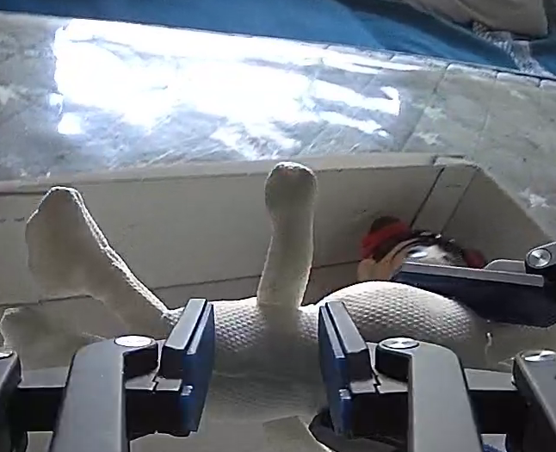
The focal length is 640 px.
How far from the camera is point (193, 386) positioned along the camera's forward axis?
113 millimetres

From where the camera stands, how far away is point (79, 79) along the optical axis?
1.407 feet

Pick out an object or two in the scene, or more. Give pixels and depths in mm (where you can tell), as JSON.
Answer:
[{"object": "white open box", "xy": [196, 183], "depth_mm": 274}, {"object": "small red-and-brown doll", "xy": [401, 249]}, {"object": "white knitted rabbit toy", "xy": [264, 321], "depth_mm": 168}]

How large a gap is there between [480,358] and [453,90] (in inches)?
18.61

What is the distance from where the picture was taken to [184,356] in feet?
0.37

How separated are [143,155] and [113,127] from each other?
0.03 m

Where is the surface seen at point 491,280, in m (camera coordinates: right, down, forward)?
(0.062, 0.017, 0.181)

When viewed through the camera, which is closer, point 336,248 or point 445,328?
point 445,328

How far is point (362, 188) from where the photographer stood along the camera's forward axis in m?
0.33

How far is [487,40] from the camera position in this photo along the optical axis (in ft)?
5.82

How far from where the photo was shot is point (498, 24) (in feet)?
6.12

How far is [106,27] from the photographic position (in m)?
0.49

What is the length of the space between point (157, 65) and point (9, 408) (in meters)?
0.41

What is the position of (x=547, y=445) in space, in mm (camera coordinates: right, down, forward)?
(36, 30, 77)

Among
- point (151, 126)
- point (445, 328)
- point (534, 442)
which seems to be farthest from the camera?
point (151, 126)

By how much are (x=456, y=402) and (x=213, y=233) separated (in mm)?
219

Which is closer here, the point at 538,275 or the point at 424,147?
the point at 538,275

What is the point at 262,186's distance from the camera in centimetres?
29.3
